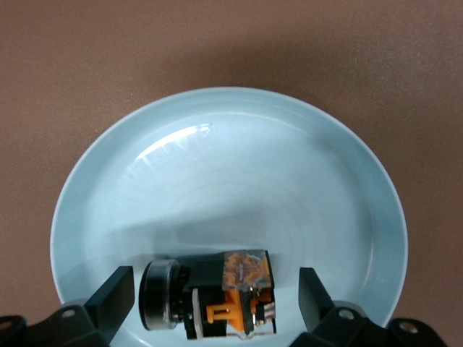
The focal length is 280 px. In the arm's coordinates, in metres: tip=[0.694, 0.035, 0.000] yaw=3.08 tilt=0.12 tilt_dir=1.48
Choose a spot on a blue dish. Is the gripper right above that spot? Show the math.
Blue dish: at (347, 188)
Going straight down, the gripper lands at: (216, 282)
Gap right in the image ~ 0.073 m
Gap up in the image ~ 0.057 m
Image right, in the arm's axes = (cos(yaw), sin(yaw)) = (cos(3.08), sin(3.08)) = (-0.998, 0.062)
Image up, in the arm's axes = (-sin(yaw), cos(yaw)) = (-0.062, -0.998)
Move = gap right * image right + gap up * image up = 0.073 * (-0.998, 0.062) + 0.057 * (-0.062, -0.998) = (-0.076, -0.052) m
Target = tip + move = (0.694, 0.035) + (-0.076, -0.052) = (0.618, -0.017) m
Distance to move = sqrt((-0.076)**2 + (-0.052)**2) = 0.092 m
Lined up (within 0.02 m)? 0.092 >= 0.02, so no
